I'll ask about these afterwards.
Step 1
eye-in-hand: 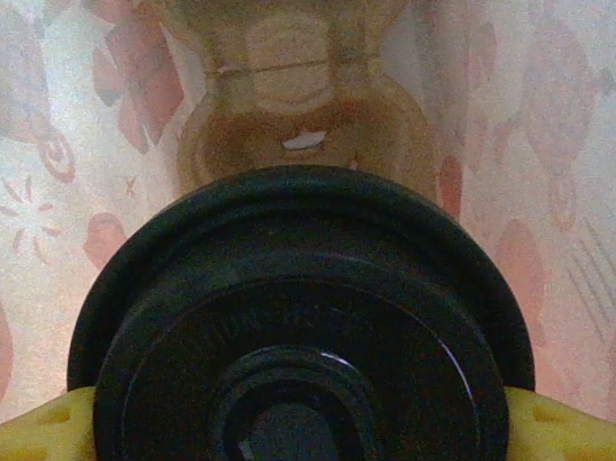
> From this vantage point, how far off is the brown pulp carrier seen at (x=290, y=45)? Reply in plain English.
I'd estimate 20.2 cm.
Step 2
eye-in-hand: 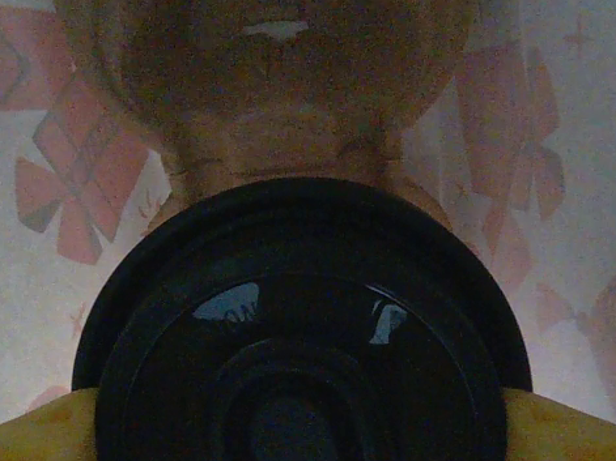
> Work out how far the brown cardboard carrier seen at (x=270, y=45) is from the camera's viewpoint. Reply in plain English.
I'd say 10.6 cm.
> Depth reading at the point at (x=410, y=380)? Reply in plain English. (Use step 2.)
8.0 cm from the camera.
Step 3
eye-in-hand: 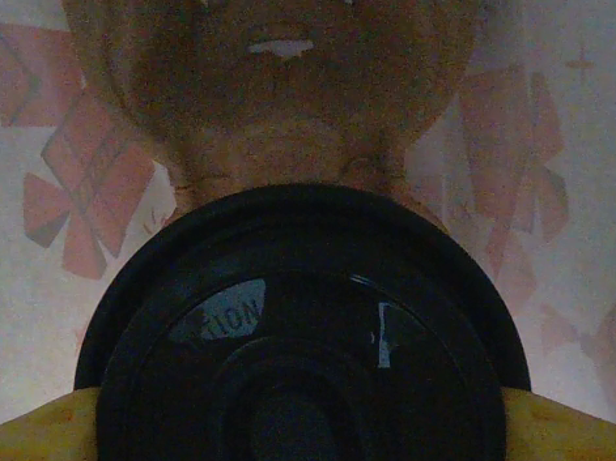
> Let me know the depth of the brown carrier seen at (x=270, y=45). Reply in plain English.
11.5 cm or so.
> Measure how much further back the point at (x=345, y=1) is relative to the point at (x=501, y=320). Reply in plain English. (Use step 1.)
Estimated 10.9 cm.
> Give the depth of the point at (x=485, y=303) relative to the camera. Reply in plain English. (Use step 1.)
It's roughly 9.2 cm from the lens.
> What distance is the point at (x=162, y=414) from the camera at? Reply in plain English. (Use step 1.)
Looks like 7.9 cm.
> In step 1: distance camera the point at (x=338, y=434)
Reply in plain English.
It's roughly 7.5 cm from the lens.
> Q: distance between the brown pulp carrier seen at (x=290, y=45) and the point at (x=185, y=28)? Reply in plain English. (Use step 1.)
It's about 4.2 cm.
